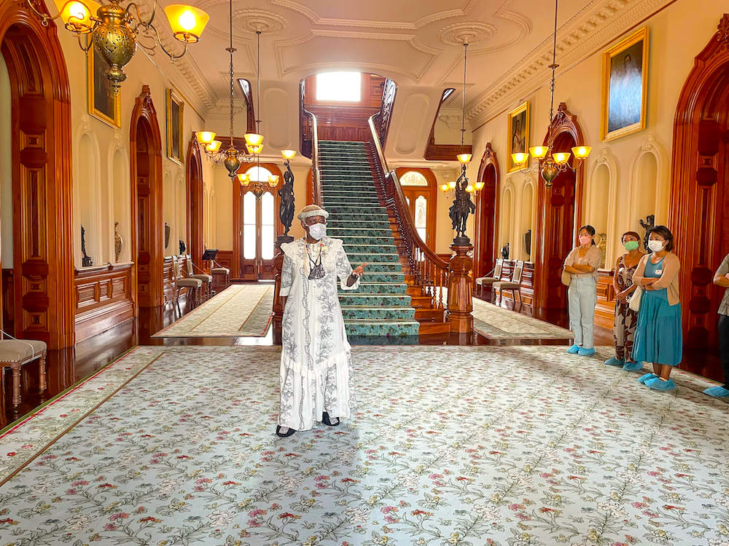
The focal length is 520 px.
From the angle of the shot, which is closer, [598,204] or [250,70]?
[598,204]

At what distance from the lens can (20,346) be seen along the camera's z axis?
4.48 meters

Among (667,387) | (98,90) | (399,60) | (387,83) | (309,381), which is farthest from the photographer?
(387,83)

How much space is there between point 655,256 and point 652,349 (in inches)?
37.5

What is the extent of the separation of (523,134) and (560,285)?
3.87 metres

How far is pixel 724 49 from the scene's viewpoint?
675cm

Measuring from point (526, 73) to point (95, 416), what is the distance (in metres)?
11.7

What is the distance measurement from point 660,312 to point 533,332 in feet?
11.2

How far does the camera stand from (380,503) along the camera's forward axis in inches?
116

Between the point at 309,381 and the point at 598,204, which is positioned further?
the point at 598,204

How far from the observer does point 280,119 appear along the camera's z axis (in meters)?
15.1

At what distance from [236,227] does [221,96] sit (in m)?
4.61

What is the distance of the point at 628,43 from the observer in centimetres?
877

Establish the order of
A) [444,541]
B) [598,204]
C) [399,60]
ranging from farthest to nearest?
1. [399,60]
2. [598,204]
3. [444,541]

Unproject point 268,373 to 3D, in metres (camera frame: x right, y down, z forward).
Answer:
(-1.07, 1.12, 5.82)

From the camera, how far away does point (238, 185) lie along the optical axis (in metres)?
18.4

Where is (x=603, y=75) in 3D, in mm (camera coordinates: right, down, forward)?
(4299, -3553, 9391)

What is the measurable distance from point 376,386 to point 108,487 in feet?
9.08

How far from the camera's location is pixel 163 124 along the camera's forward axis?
37.6 feet

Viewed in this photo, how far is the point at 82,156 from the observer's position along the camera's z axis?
7777 millimetres

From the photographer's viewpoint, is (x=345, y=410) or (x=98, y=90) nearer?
(x=345, y=410)

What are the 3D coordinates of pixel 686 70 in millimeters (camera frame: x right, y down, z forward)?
(4624, -2907, 7516)

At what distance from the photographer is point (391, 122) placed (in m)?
15.5
